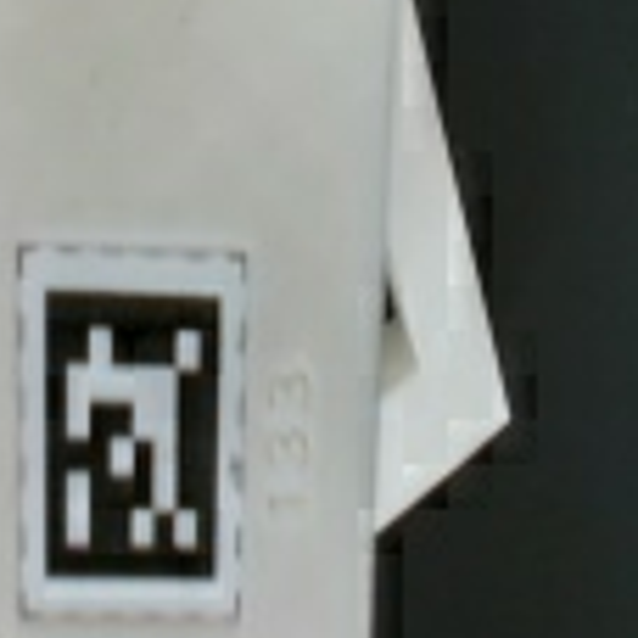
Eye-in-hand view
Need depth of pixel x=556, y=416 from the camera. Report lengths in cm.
28.7
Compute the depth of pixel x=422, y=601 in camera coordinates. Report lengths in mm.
290
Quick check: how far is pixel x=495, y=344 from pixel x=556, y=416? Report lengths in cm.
2.5
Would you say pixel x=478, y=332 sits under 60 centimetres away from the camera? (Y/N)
Y.
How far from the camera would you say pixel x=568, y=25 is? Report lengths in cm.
26.9
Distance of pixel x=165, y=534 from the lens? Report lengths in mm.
99
